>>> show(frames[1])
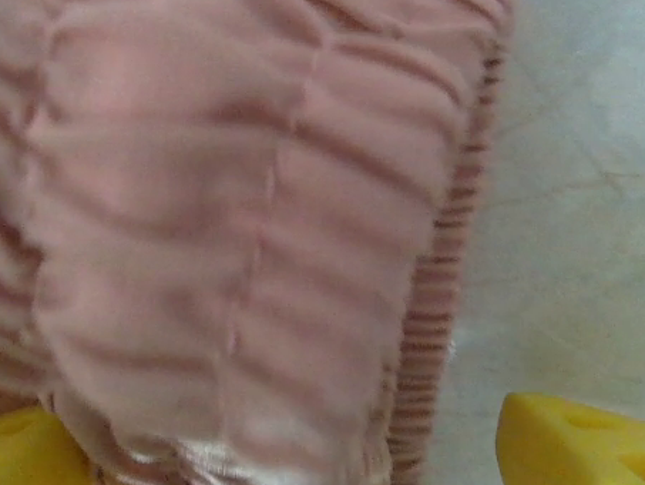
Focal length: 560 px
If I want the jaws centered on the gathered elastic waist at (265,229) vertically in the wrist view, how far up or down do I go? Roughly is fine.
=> up by 44 millimetres
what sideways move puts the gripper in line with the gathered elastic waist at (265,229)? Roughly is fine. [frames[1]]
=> left by 4 millimetres
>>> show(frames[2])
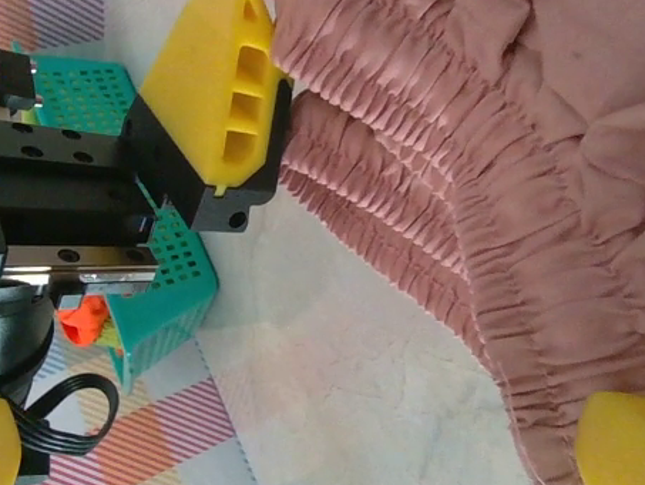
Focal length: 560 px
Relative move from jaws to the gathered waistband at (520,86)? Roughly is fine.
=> right by 53 millimetres; up by 42 millimetres; forward by 61 millimetres
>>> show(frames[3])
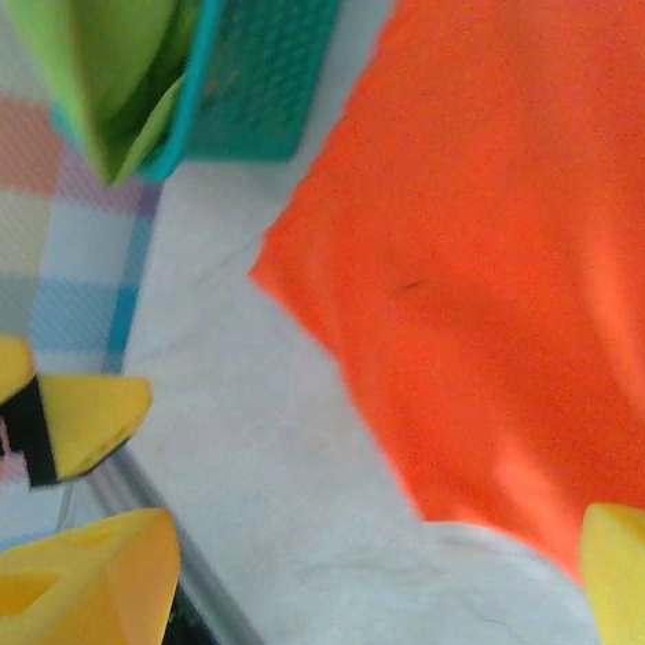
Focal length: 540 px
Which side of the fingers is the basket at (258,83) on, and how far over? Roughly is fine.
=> left by 71 millimetres
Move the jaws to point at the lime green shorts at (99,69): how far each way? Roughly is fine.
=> left by 142 millimetres; up by 72 millimetres
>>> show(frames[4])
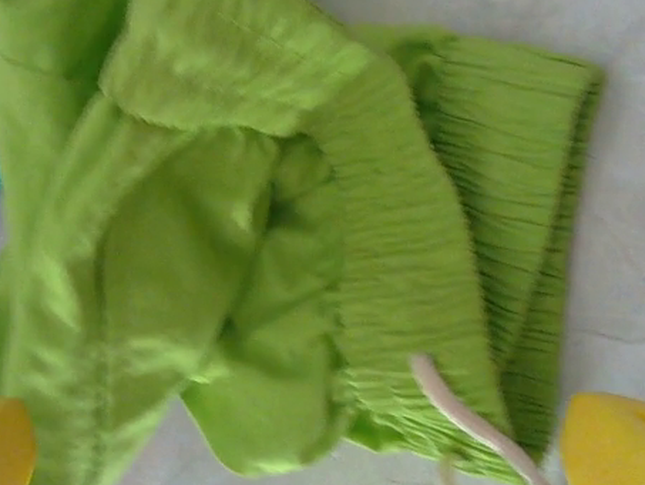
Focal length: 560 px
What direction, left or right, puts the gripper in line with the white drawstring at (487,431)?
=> right
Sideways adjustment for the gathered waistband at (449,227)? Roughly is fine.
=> right by 50 millimetres
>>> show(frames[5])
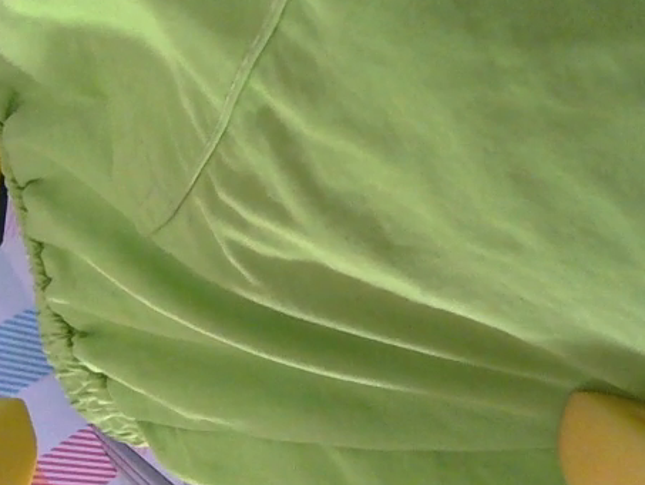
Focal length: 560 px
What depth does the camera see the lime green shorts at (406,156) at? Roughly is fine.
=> 94 millimetres
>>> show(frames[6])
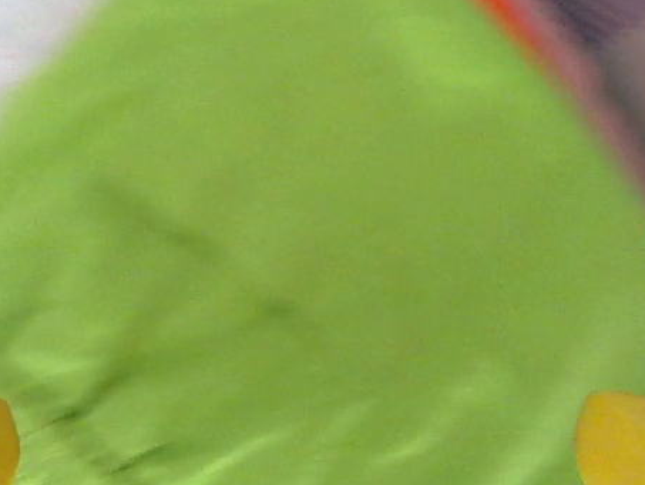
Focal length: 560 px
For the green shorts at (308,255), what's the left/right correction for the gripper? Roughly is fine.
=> right by 7 millimetres
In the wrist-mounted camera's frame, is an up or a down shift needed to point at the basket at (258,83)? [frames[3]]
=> up
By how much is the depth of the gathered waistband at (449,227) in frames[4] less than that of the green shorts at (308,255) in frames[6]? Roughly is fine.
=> 41 millimetres
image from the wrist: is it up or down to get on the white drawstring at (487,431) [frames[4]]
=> down
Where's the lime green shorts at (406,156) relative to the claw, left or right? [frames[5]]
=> right
